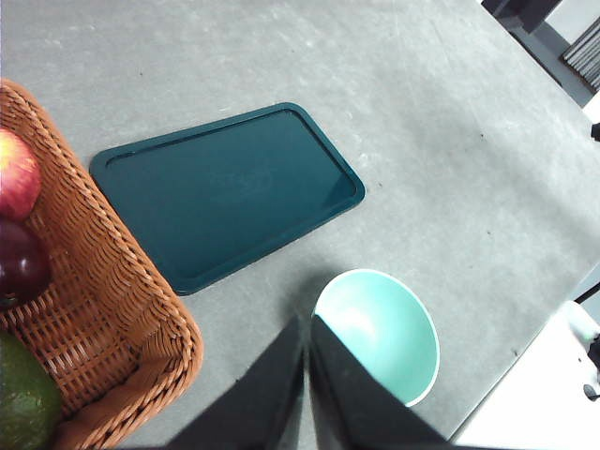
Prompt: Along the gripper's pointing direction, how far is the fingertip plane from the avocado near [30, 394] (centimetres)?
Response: 9.8 cm in the pointing direction.

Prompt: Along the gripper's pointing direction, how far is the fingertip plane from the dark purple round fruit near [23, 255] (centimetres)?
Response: 15.4 cm in the pointing direction.

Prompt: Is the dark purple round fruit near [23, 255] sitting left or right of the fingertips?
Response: Left, that's it.

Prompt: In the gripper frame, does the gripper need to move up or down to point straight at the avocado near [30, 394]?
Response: To aim directly at the avocado near [30, 394], the end effector must shift, in its own frame, down.

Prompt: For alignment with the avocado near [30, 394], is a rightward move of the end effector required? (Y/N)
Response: N

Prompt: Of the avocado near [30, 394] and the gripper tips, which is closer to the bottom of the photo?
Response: The avocado near [30, 394] is closer to the bottom edge than the gripper tips.

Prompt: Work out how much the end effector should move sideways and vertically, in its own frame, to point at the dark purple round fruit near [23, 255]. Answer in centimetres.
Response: Move the gripper 18.9 cm left and 4.7 cm down.

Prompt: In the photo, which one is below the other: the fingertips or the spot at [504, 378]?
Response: In the photo, the spot at [504, 378] is below the fingertips.

